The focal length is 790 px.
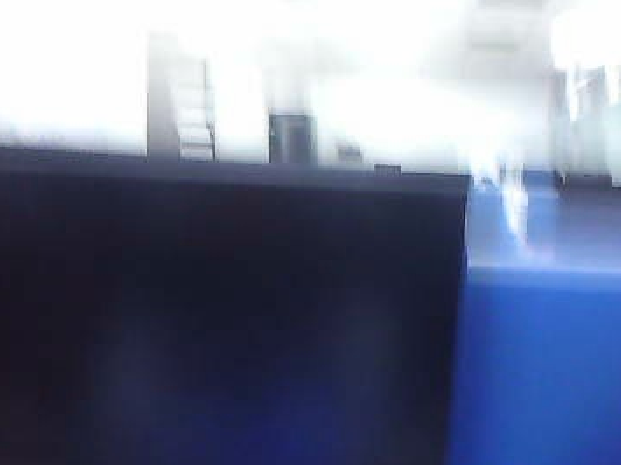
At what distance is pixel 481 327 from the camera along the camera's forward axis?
68.5 cm

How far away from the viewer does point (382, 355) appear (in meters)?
0.638

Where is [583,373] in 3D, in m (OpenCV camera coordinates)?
(0.240, 0.123, 0.676)

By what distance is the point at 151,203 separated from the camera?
25.33 inches

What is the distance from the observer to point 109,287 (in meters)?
0.660

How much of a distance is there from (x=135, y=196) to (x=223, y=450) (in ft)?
0.731

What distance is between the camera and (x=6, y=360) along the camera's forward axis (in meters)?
0.683

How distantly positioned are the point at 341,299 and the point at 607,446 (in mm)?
285

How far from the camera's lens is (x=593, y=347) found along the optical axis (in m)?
0.668

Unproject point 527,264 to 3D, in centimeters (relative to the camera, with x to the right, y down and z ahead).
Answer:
(18.6, 2.7, 66.9)

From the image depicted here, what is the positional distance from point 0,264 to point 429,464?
0.385 meters

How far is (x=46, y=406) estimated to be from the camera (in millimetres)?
686

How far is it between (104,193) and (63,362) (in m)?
0.148

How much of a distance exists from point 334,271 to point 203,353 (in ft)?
0.428

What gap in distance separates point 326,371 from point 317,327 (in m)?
0.038

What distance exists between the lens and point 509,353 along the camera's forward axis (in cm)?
68.5

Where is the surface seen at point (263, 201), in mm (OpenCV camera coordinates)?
(-36, -24, 630)

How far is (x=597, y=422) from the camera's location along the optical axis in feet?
2.242
